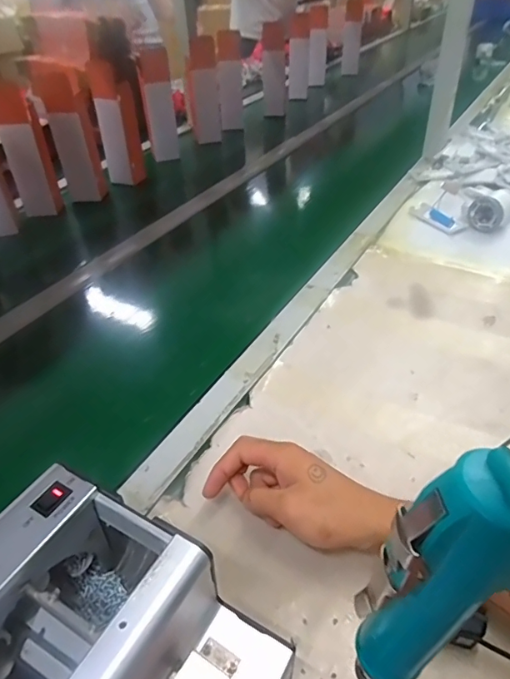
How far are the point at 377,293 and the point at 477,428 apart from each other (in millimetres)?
256

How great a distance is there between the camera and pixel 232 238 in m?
1.420

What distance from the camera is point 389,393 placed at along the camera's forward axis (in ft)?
1.780

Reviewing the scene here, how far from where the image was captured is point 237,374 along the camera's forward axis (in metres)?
0.568

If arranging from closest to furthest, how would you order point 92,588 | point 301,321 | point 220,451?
point 92,588, point 220,451, point 301,321

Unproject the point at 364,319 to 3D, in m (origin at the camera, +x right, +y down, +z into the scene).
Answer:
(0.147, -0.027, 0.646)

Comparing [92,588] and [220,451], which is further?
[220,451]

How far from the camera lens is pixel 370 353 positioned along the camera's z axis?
59.6 cm

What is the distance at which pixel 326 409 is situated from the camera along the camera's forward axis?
1.728ft

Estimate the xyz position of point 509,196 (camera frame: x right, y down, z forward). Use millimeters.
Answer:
(427, -240, 805)

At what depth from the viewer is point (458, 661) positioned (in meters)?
0.339

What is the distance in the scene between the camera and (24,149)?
0.855 metres

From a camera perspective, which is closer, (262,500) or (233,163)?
(262,500)

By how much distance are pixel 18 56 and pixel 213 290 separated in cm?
77.6

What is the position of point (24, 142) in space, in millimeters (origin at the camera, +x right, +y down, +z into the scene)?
(-408, -349, 851)

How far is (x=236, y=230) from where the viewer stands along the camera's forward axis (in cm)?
141.2

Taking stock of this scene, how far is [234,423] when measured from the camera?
508mm

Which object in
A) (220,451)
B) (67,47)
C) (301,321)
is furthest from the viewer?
(67,47)

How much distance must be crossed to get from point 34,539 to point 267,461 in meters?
0.184

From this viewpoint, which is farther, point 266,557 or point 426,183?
point 426,183

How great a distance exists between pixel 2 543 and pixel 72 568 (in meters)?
0.059

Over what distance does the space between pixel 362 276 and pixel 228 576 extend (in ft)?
1.535

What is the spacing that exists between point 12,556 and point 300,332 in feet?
1.392
